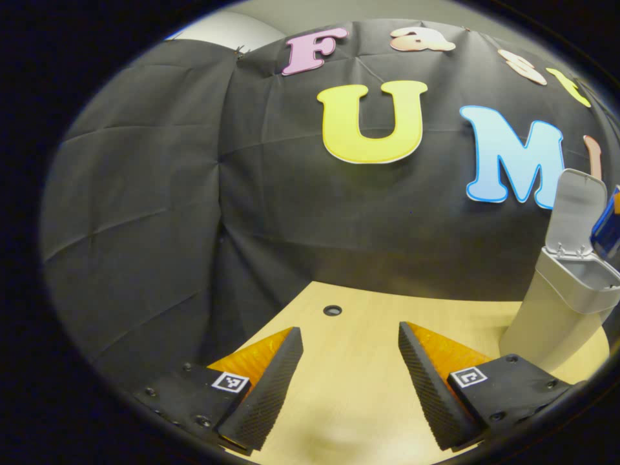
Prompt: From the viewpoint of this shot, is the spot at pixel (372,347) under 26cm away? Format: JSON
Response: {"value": false}

